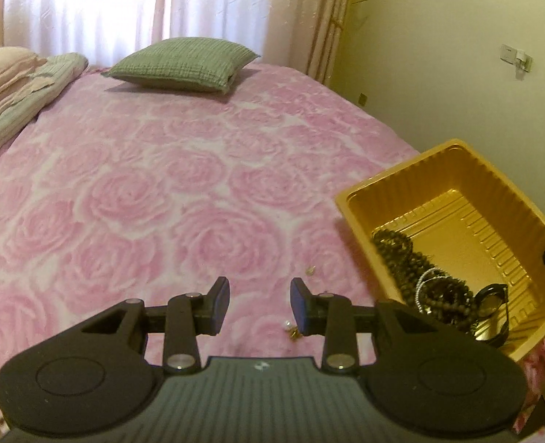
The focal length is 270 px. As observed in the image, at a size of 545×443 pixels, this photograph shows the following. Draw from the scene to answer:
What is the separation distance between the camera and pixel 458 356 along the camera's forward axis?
0.05m

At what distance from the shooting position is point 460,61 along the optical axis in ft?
3.32

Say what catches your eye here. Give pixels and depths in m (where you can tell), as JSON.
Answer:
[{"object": "round watch", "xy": [492, 307]}, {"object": "quilted pink rose bedspread", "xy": [181, 189], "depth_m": 0.352}, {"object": "silvery chain", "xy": [423, 282]}]

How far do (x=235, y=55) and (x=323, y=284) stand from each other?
2.599ft

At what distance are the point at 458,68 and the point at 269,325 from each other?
1.58 meters

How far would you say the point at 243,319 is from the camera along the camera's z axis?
0.737ft

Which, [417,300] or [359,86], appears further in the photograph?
[359,86]

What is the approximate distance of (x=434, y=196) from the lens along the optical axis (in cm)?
33.2

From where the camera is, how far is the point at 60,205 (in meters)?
0.28

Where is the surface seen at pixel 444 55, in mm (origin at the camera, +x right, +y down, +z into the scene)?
(978, -917, 1091)

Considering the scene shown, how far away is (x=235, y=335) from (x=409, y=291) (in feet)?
0.55

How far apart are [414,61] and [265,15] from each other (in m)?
0.99

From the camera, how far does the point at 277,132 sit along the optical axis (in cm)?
55.4

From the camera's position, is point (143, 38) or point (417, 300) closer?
point (417, 300)

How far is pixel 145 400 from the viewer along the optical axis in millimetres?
44

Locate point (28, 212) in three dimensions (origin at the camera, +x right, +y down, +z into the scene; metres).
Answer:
(-0.331, -0.011, 0.260)

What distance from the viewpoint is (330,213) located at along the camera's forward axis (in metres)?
0.36

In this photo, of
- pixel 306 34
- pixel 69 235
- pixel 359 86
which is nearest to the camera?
pixel 69 235
